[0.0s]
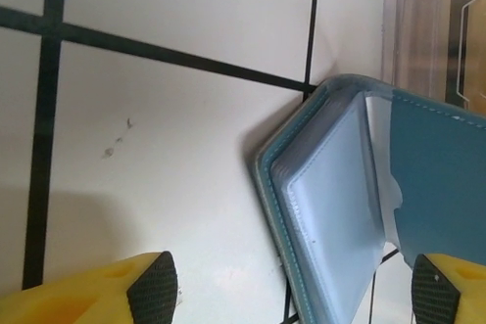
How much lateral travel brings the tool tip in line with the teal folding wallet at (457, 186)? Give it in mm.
Estimate: 65 millimeters right.
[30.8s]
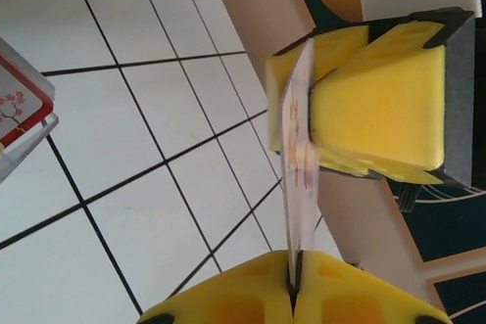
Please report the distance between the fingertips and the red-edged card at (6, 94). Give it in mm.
Something like 173 millimeters.
